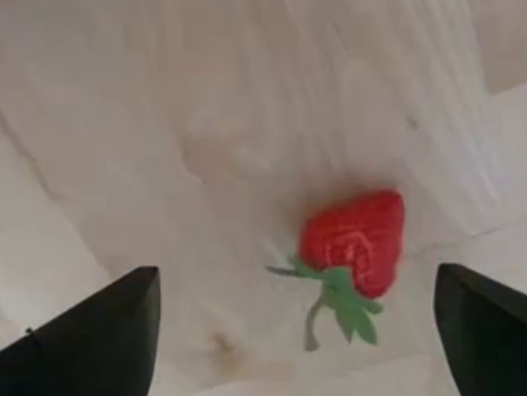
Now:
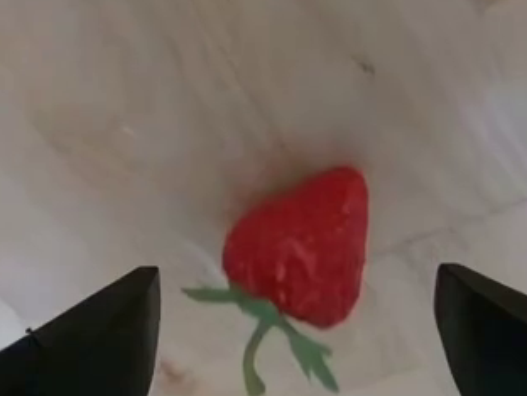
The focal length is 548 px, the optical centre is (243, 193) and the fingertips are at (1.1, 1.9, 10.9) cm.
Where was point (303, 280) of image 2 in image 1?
[365, 260]
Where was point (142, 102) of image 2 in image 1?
[255, 127]
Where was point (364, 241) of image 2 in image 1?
[399, 241]
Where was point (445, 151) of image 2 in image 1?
[456, 186]
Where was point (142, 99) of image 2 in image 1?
[257, 126]
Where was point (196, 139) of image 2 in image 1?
[289, 158]
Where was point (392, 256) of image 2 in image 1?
[412, 260]
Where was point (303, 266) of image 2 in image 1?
[365, 251]
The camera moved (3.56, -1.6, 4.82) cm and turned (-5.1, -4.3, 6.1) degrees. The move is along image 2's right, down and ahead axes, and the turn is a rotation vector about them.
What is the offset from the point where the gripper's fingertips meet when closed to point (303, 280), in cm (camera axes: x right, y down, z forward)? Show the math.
Match in image 1: (365, 260)
Lens distortion: small
Without the rotation = (365, 260) rotated by (5.1, 4.3, -6.1) degrees = (412, 196)
Parallax in x = 412 − 303 = 109 px
Pixels from centre = 412 − 243 = 169 px
Depth = (focal length × move right − pixels from centre × move ahead) / parallax = (548 × 3.56 − 169 × 4.82) / 109 = (1950.88 − 814.58) / 109 = 1136.3 / 109 = 10.4 cm
Right of the camera = (x − centre x) × depth / focal length = (303 − 243) × 10.4 / 548 = 1.1 cm
Down from the camera = (y − centre y) × depth / focal length = (280 − 193) × 10.4 / 548 = 1.7 cm
From the fingertips = (right, down, depth) − fingertips = (1.1, 1.7, 10.4) − (1.1, 1.9, 10.9) = (0.0, -0.2, -0.5) cm
If I closed now, would that point be between the fingertips? yes
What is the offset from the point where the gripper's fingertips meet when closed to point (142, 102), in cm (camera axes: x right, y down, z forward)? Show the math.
Match in image 1: (255, 127)
Lens distortion: small
Without the rotation = (255, 127) rotated by (5.1, 4.3, -6.1) degrees = (287, 73)
Parallax in x = 287 − 142 = 145 px
Pixels from centre = 287 − 243 = 44 px
Depth = (focal length × move right − pixels from centre × move ahead) / parallax = (548 × 3.56 − 44 × 4.82) / 145 = (1950.88 − 212.08) / 145 = 1738.8 / 145 = 12.0 cm
Right of the camera = (x − centre x) × depth / focal length = (142 − 243) × 12.0 / 548 = -2.2 cm
Down from the camera = (y − centre y) × depth / focal length = (102 − 193) × 12.0 / 548 = -2.0 cm
From the fingertips = (right, down, depth) − fingertips = (-2.2, -2.0, 12.0) − (1.1, 1.9, 10.9) = (-3.3, -3.9, 1.1) cm
If I closed now, would that point be between the fingertips? no
